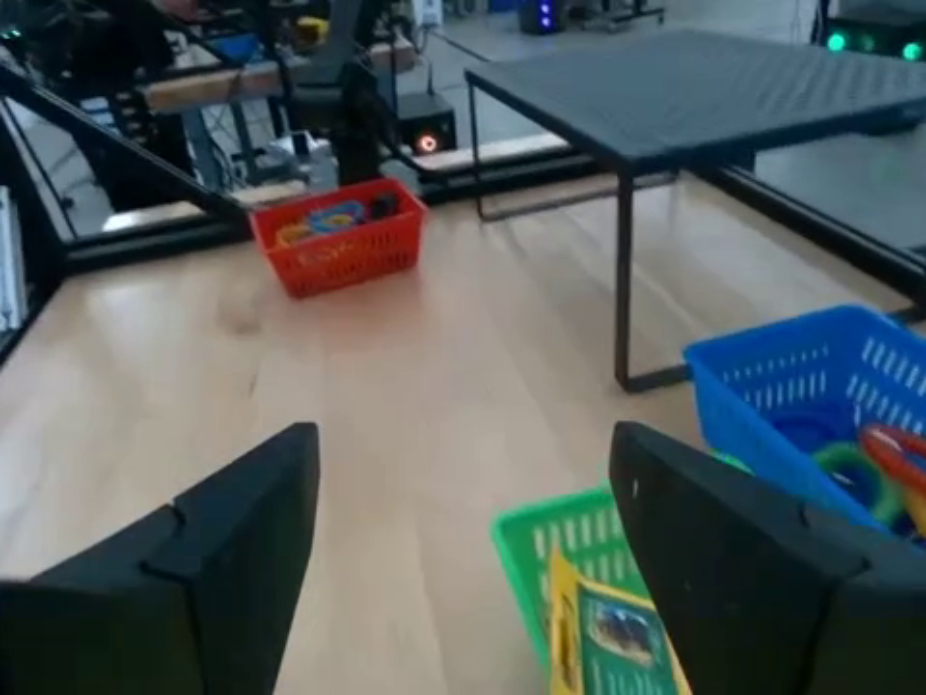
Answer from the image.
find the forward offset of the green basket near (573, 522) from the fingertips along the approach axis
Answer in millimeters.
approximately 128 millimeters
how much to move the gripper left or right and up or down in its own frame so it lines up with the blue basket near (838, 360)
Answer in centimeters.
right by 23.3 centimeters / down by 7.9 centimeters
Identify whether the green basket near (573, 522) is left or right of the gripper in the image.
right
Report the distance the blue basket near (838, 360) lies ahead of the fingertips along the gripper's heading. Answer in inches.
approximately 9.3 inches
